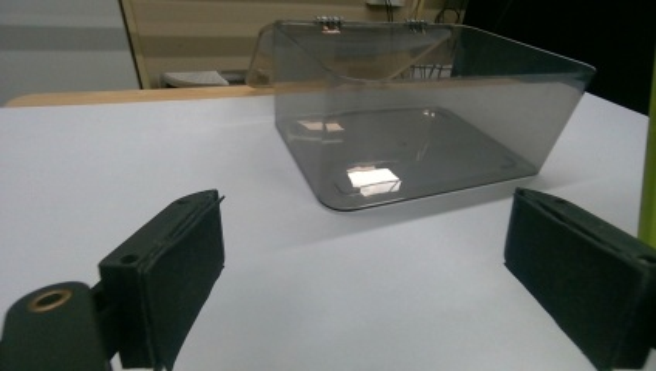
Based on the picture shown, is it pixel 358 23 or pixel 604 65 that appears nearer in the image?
pixel 358 23

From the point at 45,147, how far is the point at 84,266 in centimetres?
15.5

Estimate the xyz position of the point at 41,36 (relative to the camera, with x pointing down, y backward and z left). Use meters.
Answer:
(-0.466, -1.041, 0.897)

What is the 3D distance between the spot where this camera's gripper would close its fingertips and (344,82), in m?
0.101

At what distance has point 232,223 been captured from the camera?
225 millimetres

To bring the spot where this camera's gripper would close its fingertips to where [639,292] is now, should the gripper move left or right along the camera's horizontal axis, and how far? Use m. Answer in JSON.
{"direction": "right", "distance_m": 0.045}

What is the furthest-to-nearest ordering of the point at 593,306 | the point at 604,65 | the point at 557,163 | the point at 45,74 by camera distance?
the point at 45,74, the point at 604,65, the point at 557,163, the point at 593,306

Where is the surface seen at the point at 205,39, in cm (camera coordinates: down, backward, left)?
(-54.7, -124.8, 46.1)

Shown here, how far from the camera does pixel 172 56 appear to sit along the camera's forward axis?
1.242 m

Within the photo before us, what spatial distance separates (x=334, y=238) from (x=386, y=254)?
3.4 cm

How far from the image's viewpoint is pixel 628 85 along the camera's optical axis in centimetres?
92.8

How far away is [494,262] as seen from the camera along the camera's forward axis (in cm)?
21.8

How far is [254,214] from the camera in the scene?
23.5 cm

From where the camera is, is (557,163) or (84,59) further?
(84,59)

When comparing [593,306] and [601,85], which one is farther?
[601,85]

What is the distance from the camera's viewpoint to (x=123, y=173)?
258mm

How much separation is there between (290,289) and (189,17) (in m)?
1.284

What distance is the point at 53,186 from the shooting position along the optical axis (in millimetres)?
239

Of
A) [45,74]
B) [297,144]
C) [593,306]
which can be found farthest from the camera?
[45,74]

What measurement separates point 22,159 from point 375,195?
0.275m

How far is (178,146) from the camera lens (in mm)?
299

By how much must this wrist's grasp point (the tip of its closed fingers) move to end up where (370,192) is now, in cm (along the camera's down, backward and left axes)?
(-0.2, -12.9, -2.1)

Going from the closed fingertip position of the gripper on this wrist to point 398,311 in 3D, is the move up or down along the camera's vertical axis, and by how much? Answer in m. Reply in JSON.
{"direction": "down", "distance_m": 0.061}

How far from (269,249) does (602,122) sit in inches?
18.74

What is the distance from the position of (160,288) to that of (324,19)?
1.055 feet

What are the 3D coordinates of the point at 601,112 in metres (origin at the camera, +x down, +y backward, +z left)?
(-0.105, -0.476, -0.390)

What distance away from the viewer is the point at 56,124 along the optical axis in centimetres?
31.0
